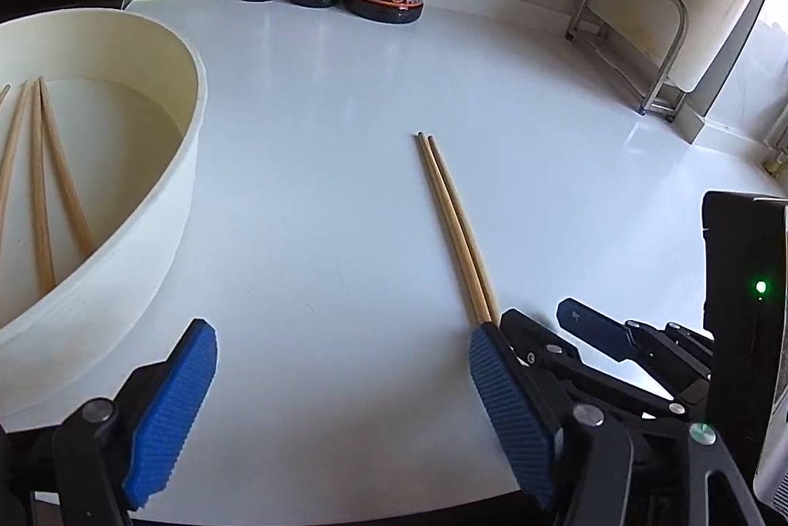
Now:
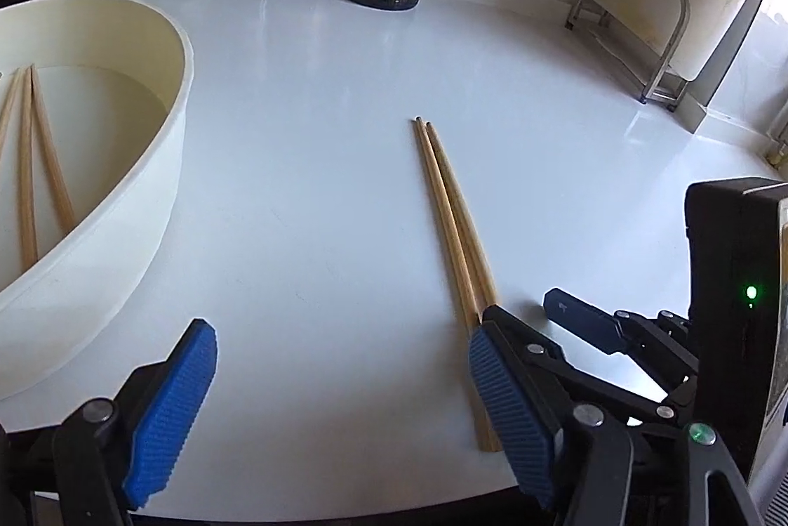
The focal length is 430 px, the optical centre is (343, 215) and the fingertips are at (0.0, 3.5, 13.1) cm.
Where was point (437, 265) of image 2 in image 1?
[447, 274]
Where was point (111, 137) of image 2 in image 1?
[122, 151]
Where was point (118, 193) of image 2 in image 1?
[139, 214]
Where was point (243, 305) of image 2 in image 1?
[251, 313]
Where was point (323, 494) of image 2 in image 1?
[323, 499]
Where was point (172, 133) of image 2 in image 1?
[188, 154]
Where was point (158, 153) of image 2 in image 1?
[175, 174]
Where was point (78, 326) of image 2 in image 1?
[96, 341]
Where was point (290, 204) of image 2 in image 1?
[298, 215]
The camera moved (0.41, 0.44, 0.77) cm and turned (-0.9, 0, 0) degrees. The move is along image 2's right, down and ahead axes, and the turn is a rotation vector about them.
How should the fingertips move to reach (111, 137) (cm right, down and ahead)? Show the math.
Same point in image 1: (122, 151)
Lens distortion: too large to triangulate
Depth ≈ 22.5 cm
Right of the camera ≈ -13.7 cm
Down from the camera ≈ -4.6 cm
From the fingertips = (right, down, depth) - fingertips = (-13.7, -4.6, 22.5) - (0.0, 3.5, 13.1) = (-13.7, -8.1, 9.4) cm
If I closed now, would that point be between the fingertips? no
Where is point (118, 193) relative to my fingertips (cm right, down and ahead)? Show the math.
Same point in image 1: (139, 214)
Lens distortion: too large to triangulate
Depth ≈ 12.6 cm
Right of the camera ≈ -7.3 cm
Down from the camera ≈ -0.7 cm
From the fingertips = (right, down, depth) - fingertips = (-7.3, -0.7, 12.6) - (0.0, 3.5, 13.1) = (-7.3, -4.2, -0.5) cm
If I closed now, would that point be between the fingertips? no
